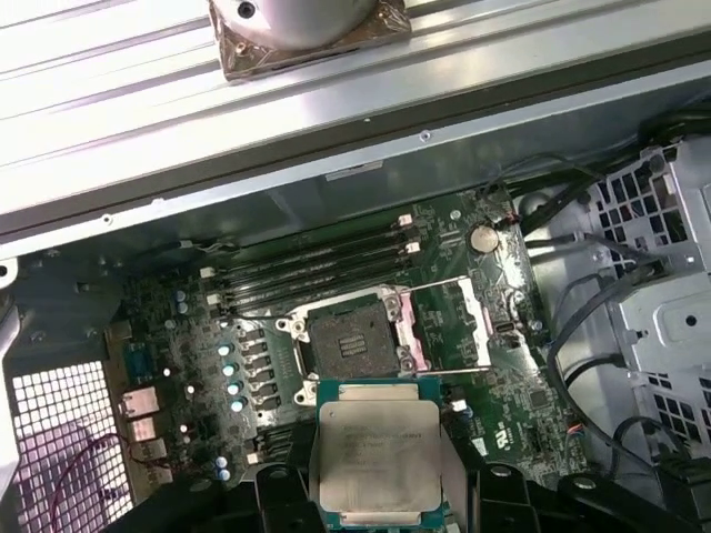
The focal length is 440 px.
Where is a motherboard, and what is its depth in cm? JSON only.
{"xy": [413, 291], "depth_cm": 32.7}
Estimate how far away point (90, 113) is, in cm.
36.7
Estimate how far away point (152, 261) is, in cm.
30.1
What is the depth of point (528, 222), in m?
0.339
